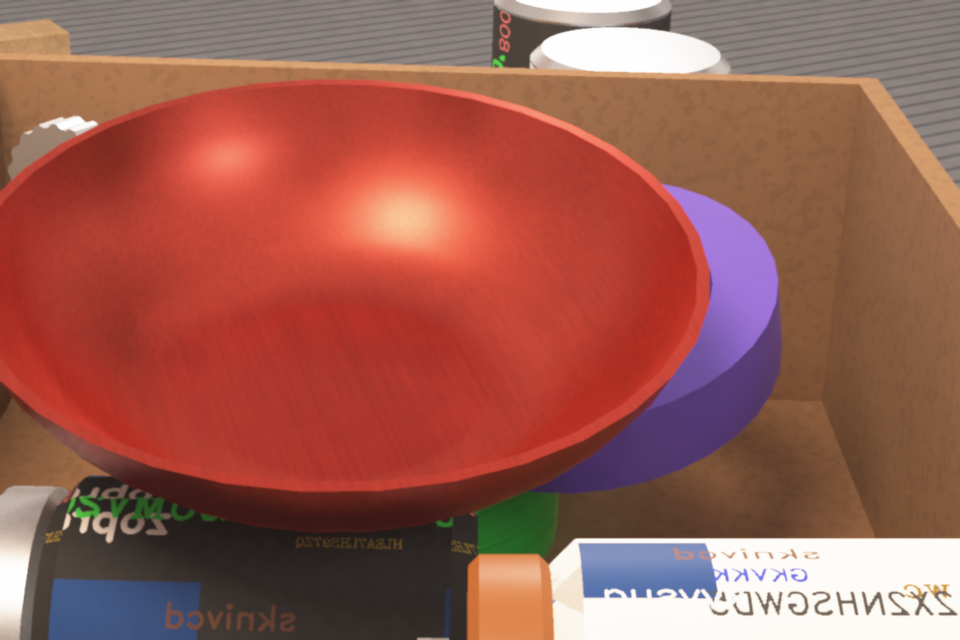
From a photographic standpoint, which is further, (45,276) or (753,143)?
(753,143)

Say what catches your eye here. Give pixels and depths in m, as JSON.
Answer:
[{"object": "bowl", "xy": [341, 300], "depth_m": 0.472}]

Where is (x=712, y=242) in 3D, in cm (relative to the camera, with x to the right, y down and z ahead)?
(6.6, -2.2, 50.7)

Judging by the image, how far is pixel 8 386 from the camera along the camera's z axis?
1.217 feet

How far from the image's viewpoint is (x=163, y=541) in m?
0.399

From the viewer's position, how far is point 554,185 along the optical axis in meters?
0.474

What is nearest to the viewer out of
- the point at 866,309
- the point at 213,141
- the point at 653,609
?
the point at 653,609

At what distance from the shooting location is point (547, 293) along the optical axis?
46.3 centimetres

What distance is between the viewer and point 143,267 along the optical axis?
46.2 cm

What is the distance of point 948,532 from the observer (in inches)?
18.48

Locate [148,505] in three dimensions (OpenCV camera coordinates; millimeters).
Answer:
(-76, 42, 408)

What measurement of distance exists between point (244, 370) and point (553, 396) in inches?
3.06

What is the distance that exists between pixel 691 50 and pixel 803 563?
374mm

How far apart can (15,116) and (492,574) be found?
0.338 meters

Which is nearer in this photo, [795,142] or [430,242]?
[430,242]

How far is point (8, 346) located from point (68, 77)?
8.14 inches

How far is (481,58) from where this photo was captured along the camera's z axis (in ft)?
13.067

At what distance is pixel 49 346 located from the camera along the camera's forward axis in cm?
42.2
